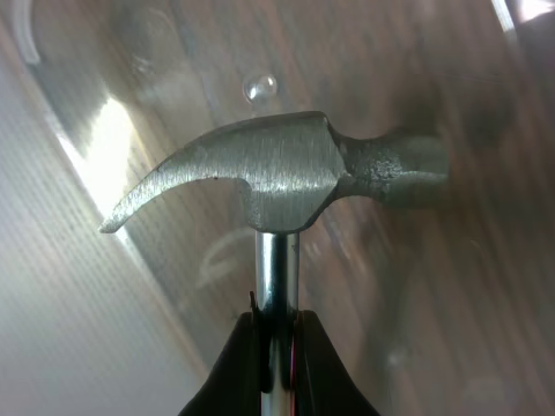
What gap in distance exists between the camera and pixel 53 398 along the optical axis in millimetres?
181

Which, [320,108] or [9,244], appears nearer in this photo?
[320,108]

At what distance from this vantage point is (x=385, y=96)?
129 mm

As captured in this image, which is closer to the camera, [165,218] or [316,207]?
[316,207]

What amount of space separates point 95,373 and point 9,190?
92 mm

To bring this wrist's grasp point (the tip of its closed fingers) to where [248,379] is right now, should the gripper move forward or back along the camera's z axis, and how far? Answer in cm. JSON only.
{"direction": "back", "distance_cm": 3.1}

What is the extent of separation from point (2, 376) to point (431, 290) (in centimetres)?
20.3

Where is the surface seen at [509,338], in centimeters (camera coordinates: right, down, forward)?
(9.2, 5.2, 14.9)

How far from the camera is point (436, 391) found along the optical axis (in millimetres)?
158

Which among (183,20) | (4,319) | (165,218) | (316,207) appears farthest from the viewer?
(4,319)

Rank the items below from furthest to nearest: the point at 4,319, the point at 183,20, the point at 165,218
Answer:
the point at 4,319 → the point at 165,218 → the point at 183,20

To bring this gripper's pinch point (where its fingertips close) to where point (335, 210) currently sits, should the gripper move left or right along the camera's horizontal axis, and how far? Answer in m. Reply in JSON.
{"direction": "right", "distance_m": 0.023}

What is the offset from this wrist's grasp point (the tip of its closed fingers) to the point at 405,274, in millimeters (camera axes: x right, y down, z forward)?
(51, -9, 51)

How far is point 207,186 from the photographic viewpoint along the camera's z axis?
0.473 feet

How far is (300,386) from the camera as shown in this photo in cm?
6.2

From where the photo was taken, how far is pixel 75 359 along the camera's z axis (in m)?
0.173

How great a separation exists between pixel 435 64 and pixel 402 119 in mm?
20

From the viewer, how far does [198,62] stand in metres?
0.132

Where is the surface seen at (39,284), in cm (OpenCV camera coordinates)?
(-10.5, 3.4, 16.4)

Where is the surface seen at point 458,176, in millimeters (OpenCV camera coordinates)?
(65, -11, 134)

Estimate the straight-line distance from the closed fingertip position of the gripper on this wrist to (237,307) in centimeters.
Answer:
6.4

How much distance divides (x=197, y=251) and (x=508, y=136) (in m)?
0.122

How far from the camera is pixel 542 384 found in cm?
15.3

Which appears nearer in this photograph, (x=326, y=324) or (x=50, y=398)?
(x=326, y=324)

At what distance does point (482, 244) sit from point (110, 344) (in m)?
0.162

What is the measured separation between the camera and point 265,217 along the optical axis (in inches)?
3.23
